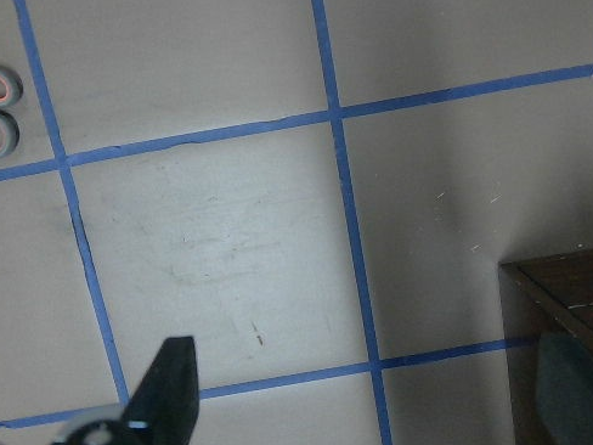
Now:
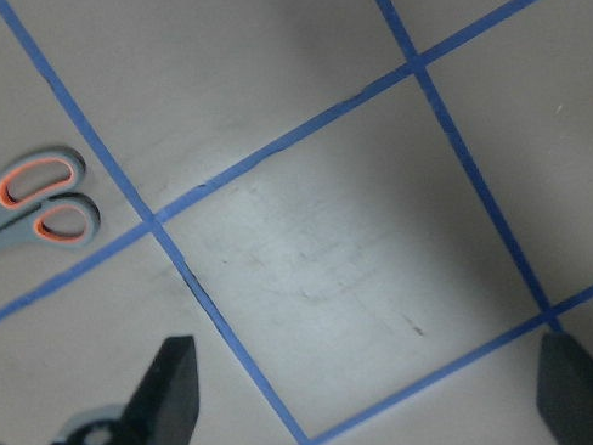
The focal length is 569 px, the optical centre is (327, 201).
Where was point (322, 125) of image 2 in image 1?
[239, 135]
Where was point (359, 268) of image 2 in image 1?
[228, 267]
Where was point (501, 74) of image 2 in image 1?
[401, 150]
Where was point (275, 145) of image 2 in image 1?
[193, 136]
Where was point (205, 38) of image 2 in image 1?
[166, 25]
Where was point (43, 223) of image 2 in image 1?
out of view
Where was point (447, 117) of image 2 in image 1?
[346, 168]
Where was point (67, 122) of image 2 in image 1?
[20, 49]
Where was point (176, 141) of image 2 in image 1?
[109, 101]
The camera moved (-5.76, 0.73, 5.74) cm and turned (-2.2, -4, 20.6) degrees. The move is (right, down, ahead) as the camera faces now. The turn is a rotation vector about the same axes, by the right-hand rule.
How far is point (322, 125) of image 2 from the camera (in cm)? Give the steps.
Match in image 1: (239, 135)
Lens distortion: small
With the camera's turn undone = (239, 135) rotated by (2.2, 4, -20.6) degrees = (257, 142)
Shift in x = 257 − 322 = -65 px
Pixels from centre = 257 − 327 = -70 px
Depth = (focal length × move right − pixels from centre × move ahead) ÷ shift = (569 × (-5.76) − (-70) × 5.74) ÷ (-65) = (-3277.44 − (-401.8)) ÷ (-65) = -2875.64 ÷ (-65) = 44.2 cm
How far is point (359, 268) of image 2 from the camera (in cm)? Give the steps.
Match in image 1: (228, 267)
Lens distortion: small
With the camera's turn undone = (228, 267) rotated by (2.2, 4, -20.6) degrees = (293, 268)
Shift in x = 293 − 359 = -66 px
Pixels from centre = 293 − 327 = -34 px
Depth = (focal length × move right − pixels from centre × move ahead) ÷ shift = (569 × (-5.76) − (-34) × 5.74) ÷ (-66) = (-3277.44 − (-195.16)) ÷ (-66) = -3082.28 ÷ (-66) = 46.7 cm
